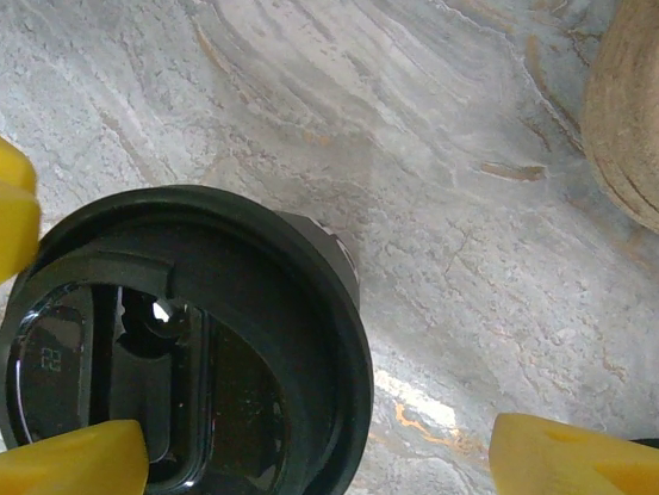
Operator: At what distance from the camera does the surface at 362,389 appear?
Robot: approximately 101 mm
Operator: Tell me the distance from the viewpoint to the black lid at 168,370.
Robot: approximately 92 mm
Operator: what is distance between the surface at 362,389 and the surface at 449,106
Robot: approximately 129 mm
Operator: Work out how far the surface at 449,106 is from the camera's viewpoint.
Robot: approximately 188 mm
